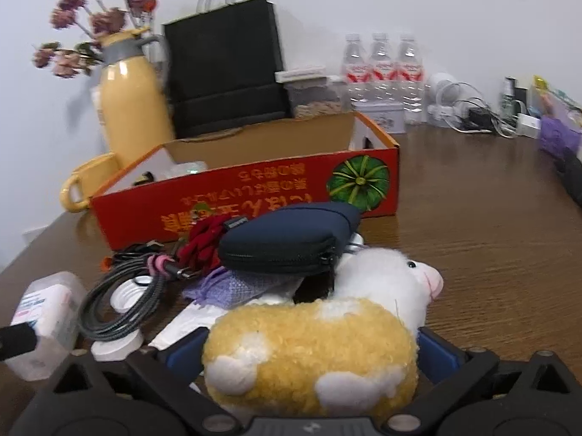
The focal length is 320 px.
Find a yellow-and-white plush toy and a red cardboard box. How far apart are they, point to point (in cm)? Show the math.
Yellow-and-white plush toy: pixel (339, 355), depth ≈ 9.4 cm
Red cardboard box: pixel (264, 168), depth ≈ 26.8 cm
Gap in the image plane ≈ 11.9 cm
Depth gap = 26.8 - 9.4 = 17.4 cm
Total distance = sqrt(gap in the image plane^2 + depth gap^2) = sqrt(11.9^2 + 17.4^2) = 21.1 cm
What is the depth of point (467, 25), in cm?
54.1
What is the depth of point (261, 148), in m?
0.475
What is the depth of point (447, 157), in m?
0.448
